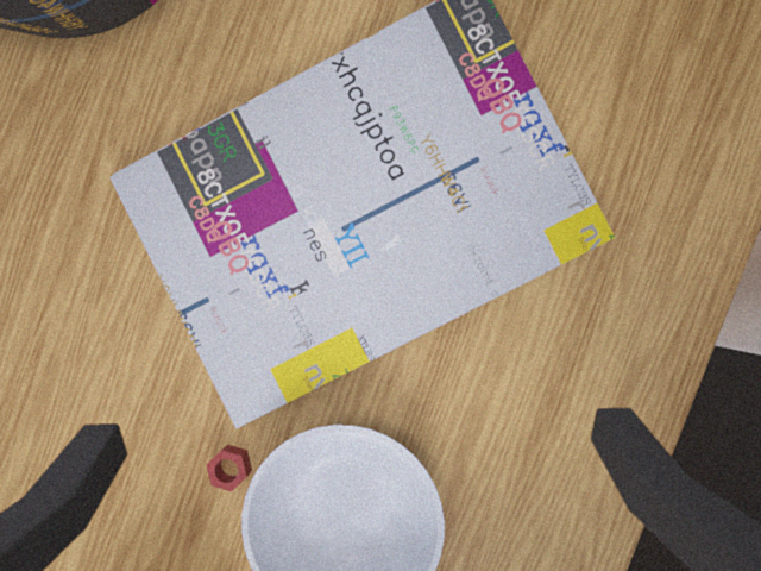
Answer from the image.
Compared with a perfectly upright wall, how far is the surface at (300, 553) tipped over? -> 47°
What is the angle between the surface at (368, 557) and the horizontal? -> 28°
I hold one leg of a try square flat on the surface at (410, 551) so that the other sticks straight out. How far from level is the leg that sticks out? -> 39°
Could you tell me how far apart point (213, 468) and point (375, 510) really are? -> 0.086 meters
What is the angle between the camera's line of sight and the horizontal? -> 87°
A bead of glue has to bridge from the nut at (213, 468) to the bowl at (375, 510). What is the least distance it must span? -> 0.013 meters
